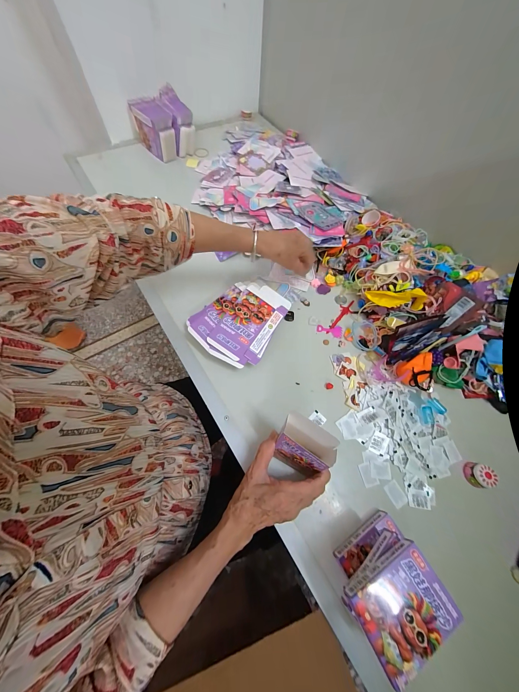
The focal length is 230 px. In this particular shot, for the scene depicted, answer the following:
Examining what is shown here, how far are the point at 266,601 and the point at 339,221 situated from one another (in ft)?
3.357

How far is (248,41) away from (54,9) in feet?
1.510

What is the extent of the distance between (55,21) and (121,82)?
0.143 m

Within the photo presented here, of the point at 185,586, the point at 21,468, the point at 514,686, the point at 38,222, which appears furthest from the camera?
the point at 514,686

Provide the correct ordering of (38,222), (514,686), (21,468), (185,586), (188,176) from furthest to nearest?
(188,176)
(514,686)
(185,586)
(38,222)
(21,468)

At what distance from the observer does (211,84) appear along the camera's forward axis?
0.625 meters

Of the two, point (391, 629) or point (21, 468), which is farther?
point (391, 629)

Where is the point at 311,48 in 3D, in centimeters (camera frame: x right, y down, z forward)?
(7.0, -40.5, 31.5)

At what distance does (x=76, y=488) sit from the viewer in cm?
19.6

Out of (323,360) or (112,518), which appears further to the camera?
(323,360)

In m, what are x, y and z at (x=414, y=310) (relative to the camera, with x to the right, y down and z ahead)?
(0.280, -0.064, 0.420)

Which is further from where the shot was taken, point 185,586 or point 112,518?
point 185,586

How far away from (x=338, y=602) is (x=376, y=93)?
2.486 ft

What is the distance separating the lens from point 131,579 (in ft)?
0.796

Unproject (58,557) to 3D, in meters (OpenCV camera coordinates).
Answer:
(-0.147, 0.155, 0.170)

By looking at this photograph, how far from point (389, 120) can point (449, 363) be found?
464 mm

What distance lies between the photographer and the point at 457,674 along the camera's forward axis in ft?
1.034

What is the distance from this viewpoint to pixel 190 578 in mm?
270

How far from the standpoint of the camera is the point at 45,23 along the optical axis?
552 mm

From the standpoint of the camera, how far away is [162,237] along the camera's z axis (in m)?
0.304

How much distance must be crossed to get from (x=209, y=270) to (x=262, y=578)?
0.947 metres

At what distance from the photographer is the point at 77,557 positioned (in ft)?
0.611

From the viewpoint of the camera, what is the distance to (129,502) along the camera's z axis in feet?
0.813
